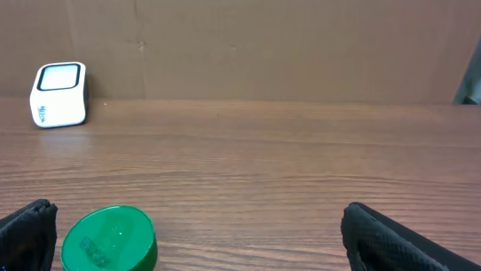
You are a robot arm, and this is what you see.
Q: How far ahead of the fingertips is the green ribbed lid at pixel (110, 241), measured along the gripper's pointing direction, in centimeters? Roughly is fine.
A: Around 8 centimeters to go.
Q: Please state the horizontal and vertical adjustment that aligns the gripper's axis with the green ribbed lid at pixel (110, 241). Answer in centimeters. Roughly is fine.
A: It's 7 centimeters left and 10 centimeters down in the gripper's frame.
